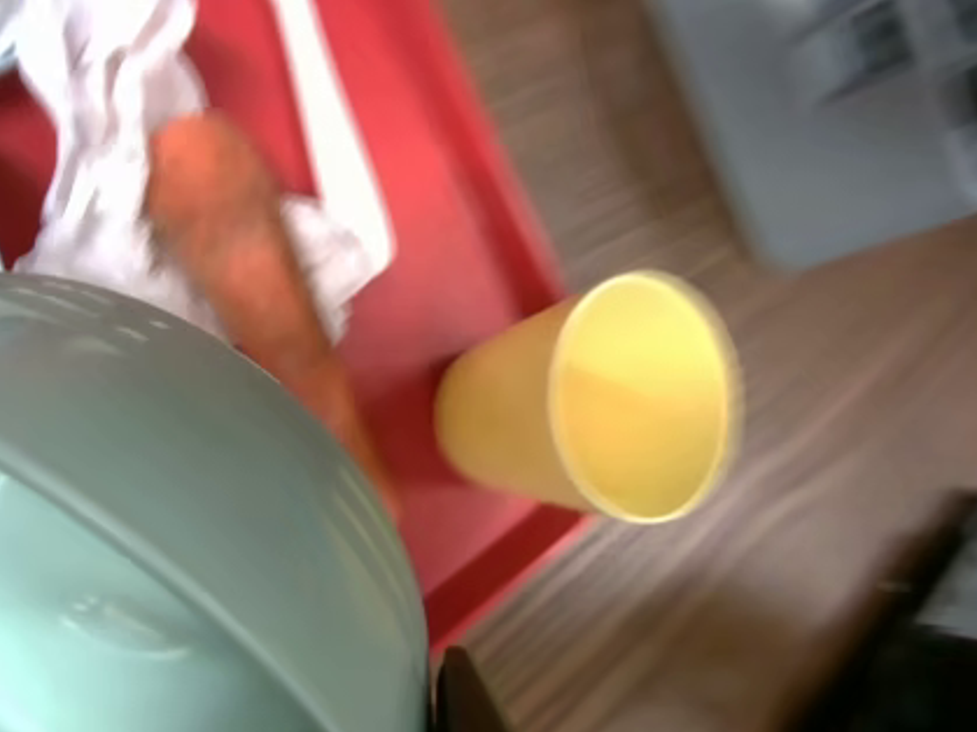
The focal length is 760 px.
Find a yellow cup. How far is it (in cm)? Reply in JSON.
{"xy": [586, 406], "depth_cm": 29.1}
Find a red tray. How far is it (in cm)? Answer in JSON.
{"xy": [467, 283], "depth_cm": 29.6}
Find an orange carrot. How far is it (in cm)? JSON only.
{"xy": [213, 189], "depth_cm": 21.4}
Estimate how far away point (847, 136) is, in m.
0.331
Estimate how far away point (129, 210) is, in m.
0.213
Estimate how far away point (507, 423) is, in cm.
23.7
